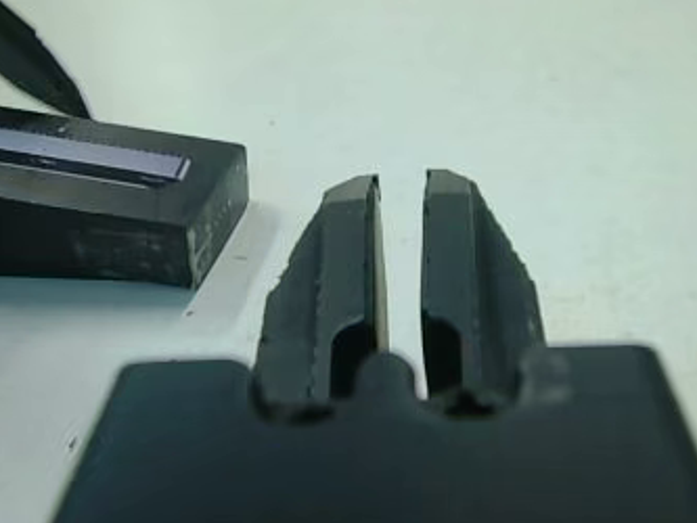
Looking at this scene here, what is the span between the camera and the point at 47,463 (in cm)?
17.0

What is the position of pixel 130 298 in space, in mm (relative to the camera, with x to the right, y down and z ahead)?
(-72, 12, 216)

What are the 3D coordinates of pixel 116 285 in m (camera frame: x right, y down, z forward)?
(-0.079, 0.008, 0.222)

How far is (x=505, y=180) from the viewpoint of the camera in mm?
244

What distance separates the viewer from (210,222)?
222mm

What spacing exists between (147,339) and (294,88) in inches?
7.01

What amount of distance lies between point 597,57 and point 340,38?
15.5cm

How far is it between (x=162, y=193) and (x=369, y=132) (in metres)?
0.108

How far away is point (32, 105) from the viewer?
0.349 metres

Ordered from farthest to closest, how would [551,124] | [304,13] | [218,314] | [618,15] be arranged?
[304,13], [618,15], [551,124], [218,314]

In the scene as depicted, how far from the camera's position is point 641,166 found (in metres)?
0.242

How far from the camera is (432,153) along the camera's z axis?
10.41 inches

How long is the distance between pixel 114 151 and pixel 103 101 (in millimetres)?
137

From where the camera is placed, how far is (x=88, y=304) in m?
0.217

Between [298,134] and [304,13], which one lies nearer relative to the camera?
[298,134]

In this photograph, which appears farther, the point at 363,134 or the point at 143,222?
the point at 363,134

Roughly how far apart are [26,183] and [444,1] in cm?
30.7

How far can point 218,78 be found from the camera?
352 mm

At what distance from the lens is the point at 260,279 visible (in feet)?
0.706

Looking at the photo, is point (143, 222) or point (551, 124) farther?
point (551, 124)

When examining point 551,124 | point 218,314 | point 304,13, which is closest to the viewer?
point 218,314

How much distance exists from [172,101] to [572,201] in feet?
0.710

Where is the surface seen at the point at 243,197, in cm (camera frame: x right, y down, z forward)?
(-4.1, -2.5, 24.7)
